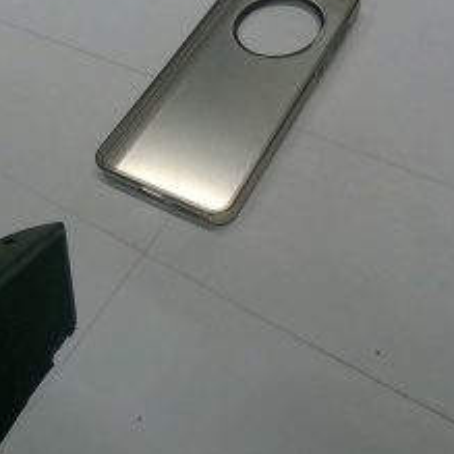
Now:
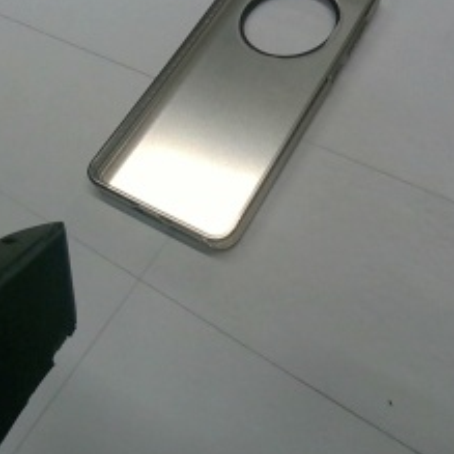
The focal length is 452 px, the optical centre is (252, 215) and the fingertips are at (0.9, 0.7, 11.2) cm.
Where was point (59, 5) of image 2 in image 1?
[65, 15]
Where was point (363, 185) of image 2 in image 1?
[349, 166]
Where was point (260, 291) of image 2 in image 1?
[256, 259]
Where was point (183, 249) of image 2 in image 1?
[184, 225]
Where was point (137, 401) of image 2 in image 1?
[143, 362]
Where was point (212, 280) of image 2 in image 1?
[212, 252]
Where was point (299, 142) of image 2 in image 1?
[289, 129]
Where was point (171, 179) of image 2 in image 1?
[172, 163]
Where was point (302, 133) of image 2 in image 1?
[291, 122]
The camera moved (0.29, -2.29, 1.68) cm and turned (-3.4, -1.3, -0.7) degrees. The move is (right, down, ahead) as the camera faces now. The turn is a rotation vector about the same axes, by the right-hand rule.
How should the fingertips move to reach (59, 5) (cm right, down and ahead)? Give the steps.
Match in image 1: (65, 15)
Lens distortion: small
Corrected for the turn = (65, 15) rotated by (3.4, 1.3, 0.7) degrees = (74, -18)
Disparity in y = -18 - 5 = -23 px
Pixels from centre = -18 - 215 = -233 px
Depth = (focal length * move down - pixels from centre * move ahead) / disparity = (452 * (-2.29) - (-233) * 1.68) / (-23) = (-1035.08 - (-391.44)) / (-23) = -643.64 / (-23) = 28.0 cm
Right of the camera ≈ -12.1 cm
Down from the camera ≈ -13.1 cm
Offset = (right, down, depth) - fingertips = (-12.1, -13.1, 28.0) - (0.9, 0.7, 11.2) = (-13.0, -13.8, 16.8) cm
Between the fingers? no
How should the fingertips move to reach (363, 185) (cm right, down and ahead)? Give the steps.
Match in image 1: (349, 166)
Lens distortion: small
Corrected for the turn = (349, 166) rotated by (3.4, 1.3, 0.7) degrees = (361, 140)
Disparity in y = 140 - 185 = -45 px
Pixels from centre = 140 - 215 = -75 px
Depth = (focal length * move down - pixels from centre * move ahead) / disparity = (452 * (-2.29) - (-75) * 1.68) / (-45) = (-1035.08 - (-126)) / (-45) = -909.08 / (-45) = 20.2 cm
Right of the camera = (x - centre x) * depth / focal length = (363 - 252) * 20.2 / 452 = 5.0 cm
Down from the camera = (y - centre y) * depth / focal length = (185 - 215) * 20.2 / 452 = -1.3 cm
Offset = (right, down, depth) - fingertips = (5.0, -1.3, 20.2) - (0.9, 0.7, 11.2) = (4.1, -2.0, 9.0) cm
Between the fingers? no
